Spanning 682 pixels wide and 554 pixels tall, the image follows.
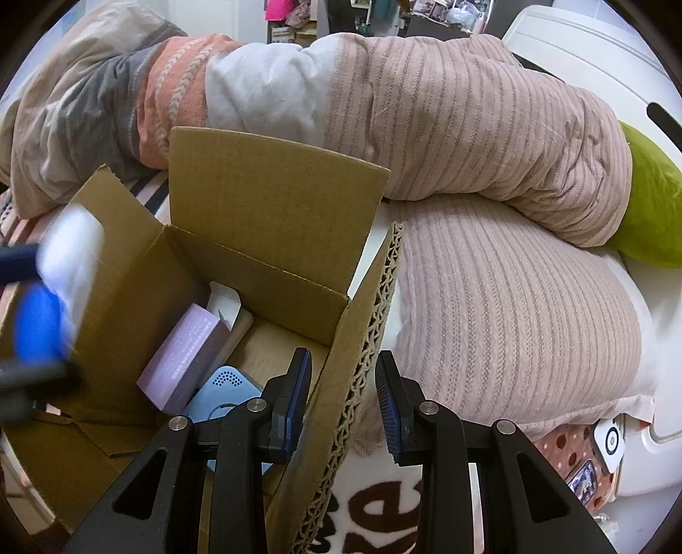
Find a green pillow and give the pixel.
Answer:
(652, 205)

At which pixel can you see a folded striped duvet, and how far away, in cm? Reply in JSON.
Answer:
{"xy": [384, 107], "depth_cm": 18.7}

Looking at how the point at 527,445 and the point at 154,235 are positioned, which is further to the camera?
the point at 154,235

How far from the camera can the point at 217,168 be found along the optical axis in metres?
0.12

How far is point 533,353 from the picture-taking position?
15.0 cm

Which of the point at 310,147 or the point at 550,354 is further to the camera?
the point at 550,354

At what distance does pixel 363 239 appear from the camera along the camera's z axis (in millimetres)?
121

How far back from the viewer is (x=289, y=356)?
0.22 metres

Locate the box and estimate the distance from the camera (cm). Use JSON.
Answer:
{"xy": [273, 200], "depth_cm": 12.1}

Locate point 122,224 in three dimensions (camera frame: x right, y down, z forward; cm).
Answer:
(-14.2, -4.3, 12.2)

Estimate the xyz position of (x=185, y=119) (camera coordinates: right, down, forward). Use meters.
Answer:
(-0.178, -0.196, 0.212)

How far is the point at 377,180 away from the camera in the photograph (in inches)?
4.06

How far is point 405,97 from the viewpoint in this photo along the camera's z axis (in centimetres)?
17.3

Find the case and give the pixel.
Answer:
[47,298]

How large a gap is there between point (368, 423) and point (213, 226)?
0.583ft

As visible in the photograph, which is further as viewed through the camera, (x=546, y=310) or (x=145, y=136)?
(x=145, y=136)

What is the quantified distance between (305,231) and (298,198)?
0.02 metres

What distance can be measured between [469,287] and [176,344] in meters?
0.23

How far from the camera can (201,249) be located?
16.0 cm

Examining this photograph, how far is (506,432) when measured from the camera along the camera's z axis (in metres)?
0.06

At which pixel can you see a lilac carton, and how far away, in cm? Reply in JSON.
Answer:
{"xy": [188, 354], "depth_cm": 16.7}

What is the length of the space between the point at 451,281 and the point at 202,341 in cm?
20.3
